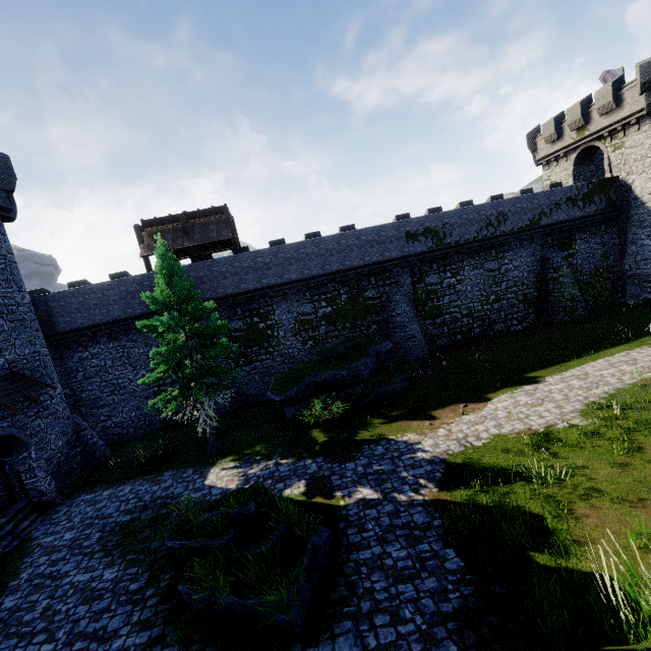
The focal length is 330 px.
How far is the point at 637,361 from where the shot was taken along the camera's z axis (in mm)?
15883

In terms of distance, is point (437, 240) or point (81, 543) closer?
point (81, 543)

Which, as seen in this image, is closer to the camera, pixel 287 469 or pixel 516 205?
pixel 287 469

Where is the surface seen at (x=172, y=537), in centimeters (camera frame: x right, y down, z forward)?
(-414, 574, 880)

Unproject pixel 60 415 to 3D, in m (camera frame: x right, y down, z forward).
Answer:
(-13.99, 4.75, 17.19)

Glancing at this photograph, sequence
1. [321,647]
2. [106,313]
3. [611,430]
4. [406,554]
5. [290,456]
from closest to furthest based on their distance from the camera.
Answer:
[321,647], [406,554], [611,430], [290,456], [106,313]

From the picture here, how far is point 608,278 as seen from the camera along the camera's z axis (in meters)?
27.4

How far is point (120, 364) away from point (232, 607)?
63.6 feet

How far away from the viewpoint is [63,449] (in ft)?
55.2

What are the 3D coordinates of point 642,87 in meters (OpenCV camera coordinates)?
(21.89, -16.41, 22.48)

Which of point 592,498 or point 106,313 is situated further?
point 106,313

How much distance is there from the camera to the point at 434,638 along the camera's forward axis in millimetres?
5914

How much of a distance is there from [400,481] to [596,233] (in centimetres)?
2833

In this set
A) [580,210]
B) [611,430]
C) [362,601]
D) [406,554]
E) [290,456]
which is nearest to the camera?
[362,601]

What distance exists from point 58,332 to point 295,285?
50.9 ft

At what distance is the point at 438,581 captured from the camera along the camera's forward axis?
722 cm

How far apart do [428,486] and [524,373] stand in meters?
10.6

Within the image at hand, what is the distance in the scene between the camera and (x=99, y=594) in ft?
30.3

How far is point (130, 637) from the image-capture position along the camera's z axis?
7.73 m

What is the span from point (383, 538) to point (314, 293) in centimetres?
1699

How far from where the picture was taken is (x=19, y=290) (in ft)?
54.1

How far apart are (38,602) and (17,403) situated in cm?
900

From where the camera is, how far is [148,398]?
894 inches
